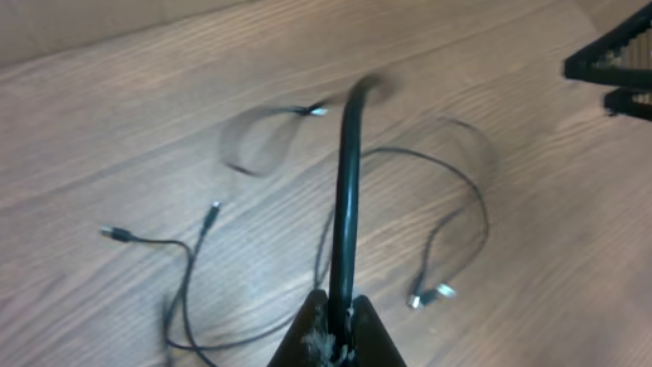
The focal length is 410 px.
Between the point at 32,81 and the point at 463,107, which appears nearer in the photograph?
the point at 32,81

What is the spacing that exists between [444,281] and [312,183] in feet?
0.705

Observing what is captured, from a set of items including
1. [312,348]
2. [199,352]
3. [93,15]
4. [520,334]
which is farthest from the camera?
[520,334]

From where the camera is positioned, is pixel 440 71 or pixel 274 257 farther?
pixel 440 71

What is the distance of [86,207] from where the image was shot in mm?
463

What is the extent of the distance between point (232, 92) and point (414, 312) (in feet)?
1.201

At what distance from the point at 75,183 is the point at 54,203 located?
28 mm

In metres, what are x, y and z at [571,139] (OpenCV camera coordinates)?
(0.411, -0.074, 0.659)

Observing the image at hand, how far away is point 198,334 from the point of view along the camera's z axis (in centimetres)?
45.0

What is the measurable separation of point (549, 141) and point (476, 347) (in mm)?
351

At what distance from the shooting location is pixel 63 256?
444 millimetres

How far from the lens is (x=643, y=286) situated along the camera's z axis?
0.604 meters

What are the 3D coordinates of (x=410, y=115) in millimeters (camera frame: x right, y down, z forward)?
(126, -101, 599)

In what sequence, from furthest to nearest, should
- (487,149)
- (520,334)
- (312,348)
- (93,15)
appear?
(487,149) → (520,334) → (93,15) → (312,348)

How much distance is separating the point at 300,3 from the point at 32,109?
37.8cm

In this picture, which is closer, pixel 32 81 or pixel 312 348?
pixel 312 348

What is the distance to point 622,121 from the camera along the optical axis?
27.59 inches

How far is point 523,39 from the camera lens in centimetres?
70.4

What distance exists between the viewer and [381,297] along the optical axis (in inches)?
19.95

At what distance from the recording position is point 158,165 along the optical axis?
49.4 centimetres

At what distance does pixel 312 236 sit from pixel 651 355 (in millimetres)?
521

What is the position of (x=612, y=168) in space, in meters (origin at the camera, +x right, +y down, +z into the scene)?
(0.481, -0.025, 0.660)

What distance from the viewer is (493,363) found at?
51.4 centimetres
